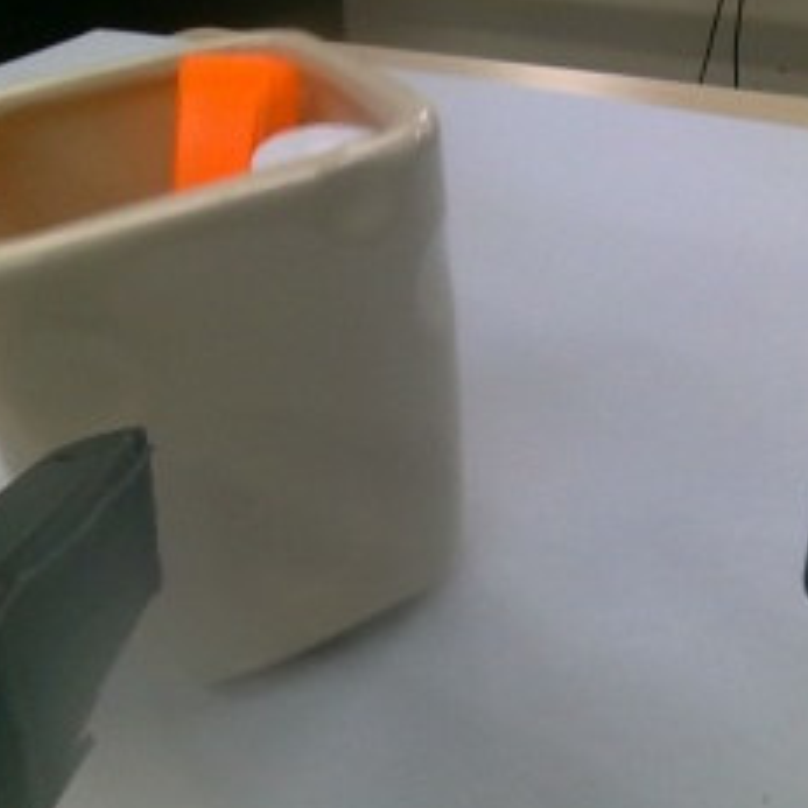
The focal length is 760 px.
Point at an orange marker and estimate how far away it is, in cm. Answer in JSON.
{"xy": [229, 117], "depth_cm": 14.7}
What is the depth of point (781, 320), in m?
0.248
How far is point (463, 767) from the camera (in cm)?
14.8
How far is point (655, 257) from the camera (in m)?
0.284
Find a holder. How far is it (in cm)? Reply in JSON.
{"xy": [197, 379], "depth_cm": 11.3}
